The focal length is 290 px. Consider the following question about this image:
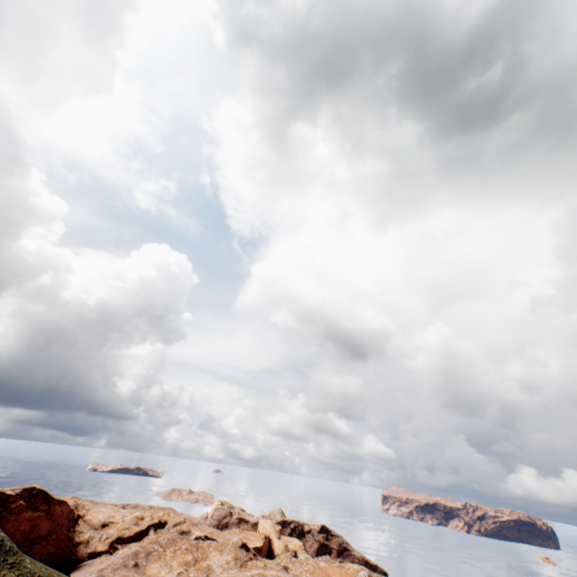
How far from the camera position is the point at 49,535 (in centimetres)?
4184

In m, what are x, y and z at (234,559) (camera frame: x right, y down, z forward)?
(-8.91, 45.02, 47.94)

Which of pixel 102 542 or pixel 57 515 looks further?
pixel 102 542

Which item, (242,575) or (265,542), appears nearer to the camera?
(242,575)

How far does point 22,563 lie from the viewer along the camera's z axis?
1155 inches

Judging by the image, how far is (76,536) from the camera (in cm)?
4738

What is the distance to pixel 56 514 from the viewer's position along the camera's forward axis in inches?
1726

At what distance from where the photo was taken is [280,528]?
78312 millimetres

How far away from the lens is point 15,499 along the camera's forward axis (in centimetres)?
3938

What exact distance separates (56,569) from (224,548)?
978 inches

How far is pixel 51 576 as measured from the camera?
3128 cm

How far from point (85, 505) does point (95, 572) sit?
38340 mm

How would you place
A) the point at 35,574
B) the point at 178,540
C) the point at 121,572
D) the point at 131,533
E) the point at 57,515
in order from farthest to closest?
the point at 131,533
the point at 178,540
the point at 57,515
the point at 121,572
the point at 35,574

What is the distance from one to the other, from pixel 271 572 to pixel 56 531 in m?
32.6

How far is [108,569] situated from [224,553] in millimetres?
20385

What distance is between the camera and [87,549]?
153ft

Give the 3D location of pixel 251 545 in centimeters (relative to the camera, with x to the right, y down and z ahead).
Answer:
(-790, 5571, 6244)

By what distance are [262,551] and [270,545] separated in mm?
8538

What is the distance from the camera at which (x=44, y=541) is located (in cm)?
4116

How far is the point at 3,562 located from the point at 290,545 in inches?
2545

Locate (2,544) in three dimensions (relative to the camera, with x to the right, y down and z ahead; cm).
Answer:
(-2879, 2580, 2902)

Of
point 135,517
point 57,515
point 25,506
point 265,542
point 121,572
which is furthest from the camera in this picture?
point 265,542

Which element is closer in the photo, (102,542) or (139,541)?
(102,542)
